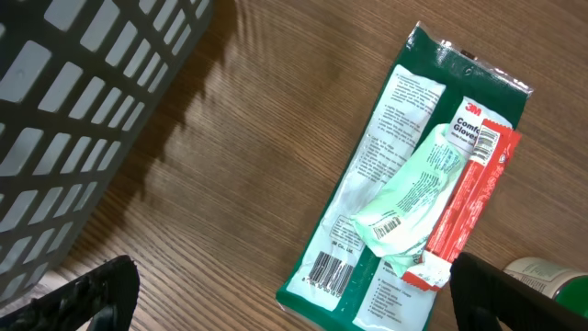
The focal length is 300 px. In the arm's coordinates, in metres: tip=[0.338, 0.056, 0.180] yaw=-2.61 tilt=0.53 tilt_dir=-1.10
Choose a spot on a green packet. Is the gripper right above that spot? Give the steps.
Green packet: pixel (344, 291)
Going straight down, the gripper lands at: (286, 216)
Offset right in the image ≈ 0.053 m
Offset up in the image ≈ -0.066 m
Image right, in the arm's axes = (cos(yaw), sin(yaw)) = (cos(-2.61), sin(-2.61)) = (-0.862, -0.507)
Image up, in the arm's axes = (-sin(yaw), cos(yaw)) = (0.507, -0.862)
Move = offset right × image right + offset up × image up = 0.053 × (-0.862, -0.507) + (-0.066) × (0.507, -0.862) = (-0.079, 0.030) m
New position = tip + move = (0.338, 0.056) + (-0.079, 0.030) = (0.259, 0.086) m
Length of the move = √((-0.079)² + 0.030²) = 0.085 m
Lined up (within 0.02 m)? 0.085 ≥ 0.02, so no
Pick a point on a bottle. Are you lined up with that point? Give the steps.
Bottle: pixel (560, 281)
Going straight down, the gripper lands at: (286, 216)
Offset right in the image ≈ 0.220 m
Offset up in the image ≈ -0.045 m
Image right, in the arm's axes = (cos(yaw), sin(yaw)) = (cos(-2.61), sin(-2.61)) = (-0.862, -0.507)
Image up, in the arm's axes = (-sin(yaw), cos(yaw)) = (0.507, -0.862)
Move = offset right × image right + offset up × image up = 0.220 × (-0.862, -0.507) + (-0.045) × (0.507, -0.862) = (-0.212, -0.073) m
New position = tip + move = (0.338, 0.056) + (-0.212, -0.073) = (0.126, -0.017) m
Length of the move = √((-0.212)² + (-0.073)²) = 0.224 m
Lined up (within 0.02 m)? 0.224 ≥ 0.02, so no
